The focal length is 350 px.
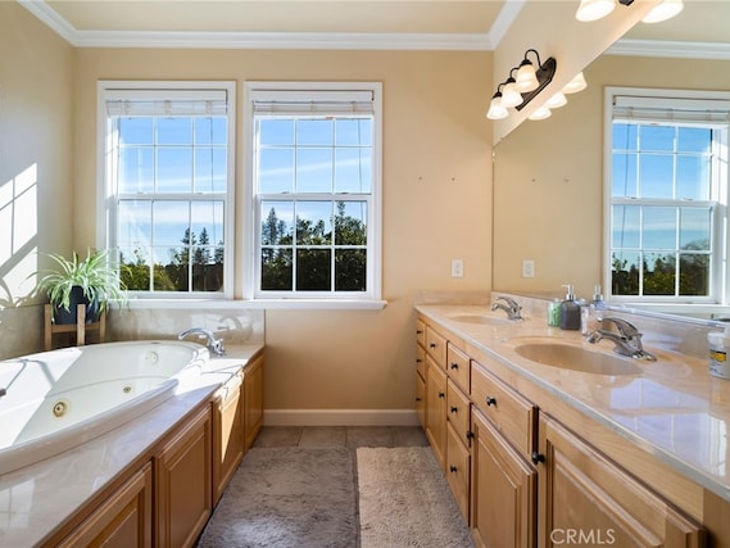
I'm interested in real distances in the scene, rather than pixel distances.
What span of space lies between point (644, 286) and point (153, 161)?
116 inches

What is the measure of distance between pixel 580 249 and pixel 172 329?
2.48 m

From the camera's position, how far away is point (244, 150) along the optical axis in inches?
94.8

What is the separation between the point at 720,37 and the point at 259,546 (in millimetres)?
2286

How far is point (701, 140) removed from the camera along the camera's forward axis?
1.10 metres

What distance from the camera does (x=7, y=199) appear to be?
6.30 ft

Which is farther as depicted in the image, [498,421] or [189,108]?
[189,108]

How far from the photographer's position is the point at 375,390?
2.43 meters

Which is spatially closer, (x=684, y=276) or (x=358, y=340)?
(x=684, y=276)

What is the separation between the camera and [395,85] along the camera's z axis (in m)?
2.43

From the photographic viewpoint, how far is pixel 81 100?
237 cm

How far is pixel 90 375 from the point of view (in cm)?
197

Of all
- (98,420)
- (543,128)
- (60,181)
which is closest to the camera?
(98,420)

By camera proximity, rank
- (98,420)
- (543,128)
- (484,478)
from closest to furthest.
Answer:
(98,420)
(484,478)
(543,128)

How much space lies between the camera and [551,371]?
0.96 meters

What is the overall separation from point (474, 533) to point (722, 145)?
152 cm

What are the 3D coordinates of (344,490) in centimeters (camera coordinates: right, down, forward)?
(-10, 107, 171)

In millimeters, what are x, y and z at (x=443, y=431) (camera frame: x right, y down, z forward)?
(384, 780, 1728)

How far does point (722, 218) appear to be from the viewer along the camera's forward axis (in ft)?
3.41

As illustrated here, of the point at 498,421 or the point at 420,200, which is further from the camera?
the point at 420,200

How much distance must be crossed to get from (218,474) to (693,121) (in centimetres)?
224

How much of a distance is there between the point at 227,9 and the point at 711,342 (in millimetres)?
2772

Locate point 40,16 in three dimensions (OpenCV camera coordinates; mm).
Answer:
(-2023, -1604, 2111)
